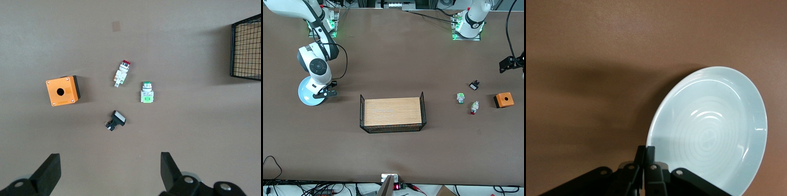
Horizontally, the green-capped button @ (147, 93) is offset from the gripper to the right.
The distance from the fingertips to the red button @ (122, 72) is 35.9 cm.
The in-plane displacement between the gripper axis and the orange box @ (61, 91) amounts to 16.7 cm left and 3.6 cm up.
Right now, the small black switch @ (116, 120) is 36.6 cm from the gripper tips.
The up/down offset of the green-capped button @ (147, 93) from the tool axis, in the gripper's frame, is 3.0 cm up.
